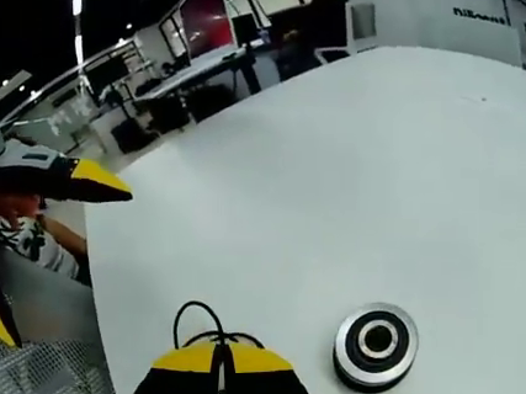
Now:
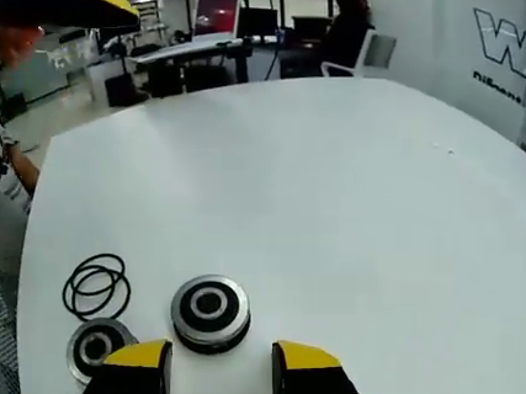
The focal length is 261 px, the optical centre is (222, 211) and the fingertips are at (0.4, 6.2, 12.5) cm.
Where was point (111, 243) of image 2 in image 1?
[191, 292]
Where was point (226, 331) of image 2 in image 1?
[397, 369]
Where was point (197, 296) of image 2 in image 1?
[365, 332]
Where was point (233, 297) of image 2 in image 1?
[402, 328]
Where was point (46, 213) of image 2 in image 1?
[110, 281]
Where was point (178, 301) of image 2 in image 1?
[342, 340]
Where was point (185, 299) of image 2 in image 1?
[351, 338]
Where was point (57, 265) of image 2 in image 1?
[146, 333]
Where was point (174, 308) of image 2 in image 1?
[338, 349]
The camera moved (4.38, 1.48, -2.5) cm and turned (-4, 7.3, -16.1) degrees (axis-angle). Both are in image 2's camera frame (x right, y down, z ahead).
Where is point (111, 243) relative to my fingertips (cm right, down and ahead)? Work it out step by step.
In image 1: (191, 292)
Lens distortion: too large to triangulate
Depth by eye ≈ 19.7 cm
Right of the camera ≈ -9.0 cm
Down from the camera ≈ 2.5 cm
Offset = (right, down, depth) - fingertips = (-9.0, 2.5, 19.7) - (0.4, 6.2, 12.5) = (-9.4, -3.7, 7.2) cm
Between the fingers? no
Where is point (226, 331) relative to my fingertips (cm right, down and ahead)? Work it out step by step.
In image 1: (397, 369)
Lens distortion: too large to triangulate
Depth by eye ≈ 11.8 cm
Right of the camera ≈ 0.2 cm
Down from the camera ≈ 5.9 cm
Offset = (right, down, depth) - fingertips = (0.2, 5.9, 11.8) - (0.4, 6.2, 12.5) = (-0.2, -0.3, -0.7) cm
Between the fingers? yes
